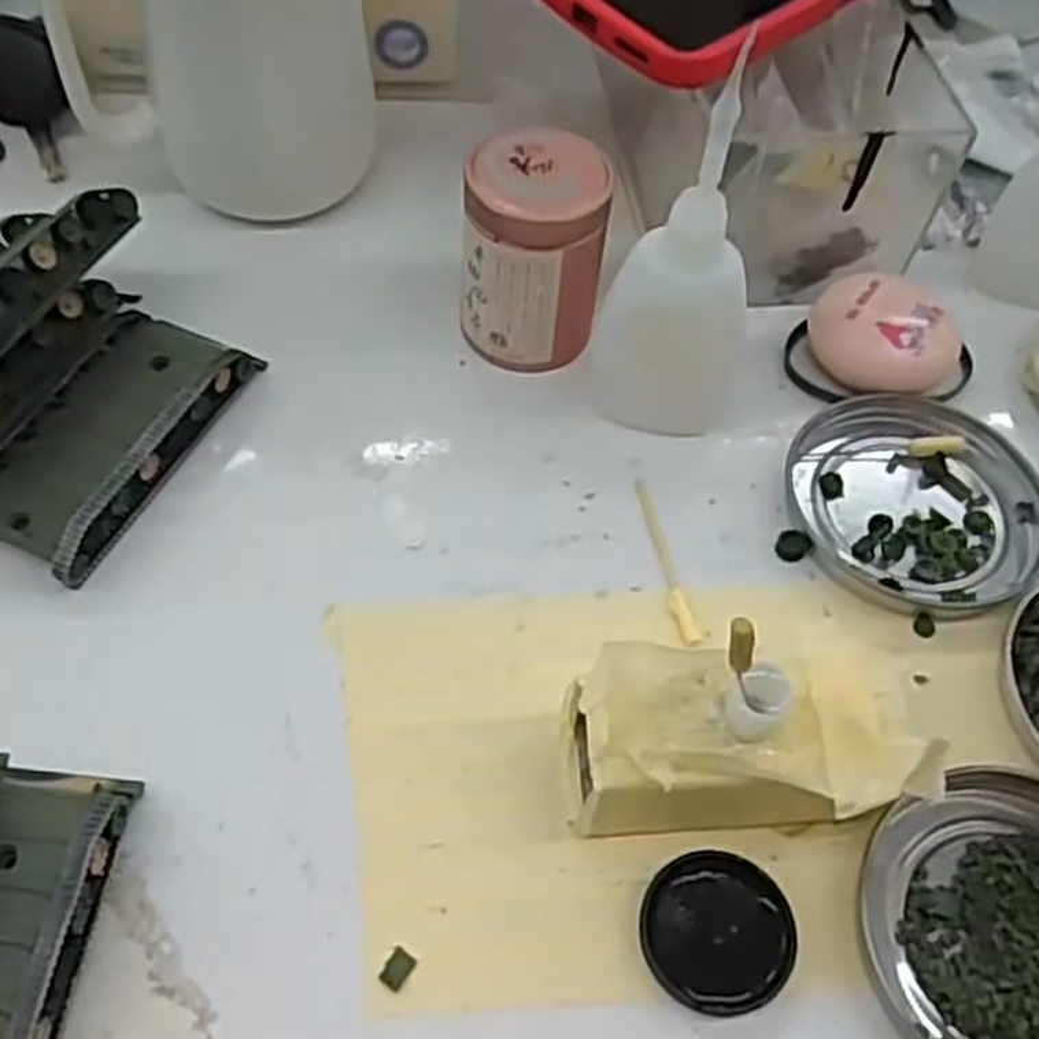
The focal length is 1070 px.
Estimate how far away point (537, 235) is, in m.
0.322
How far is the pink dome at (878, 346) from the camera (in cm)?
35.7
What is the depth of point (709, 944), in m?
0.247
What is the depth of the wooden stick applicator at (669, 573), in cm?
31.5
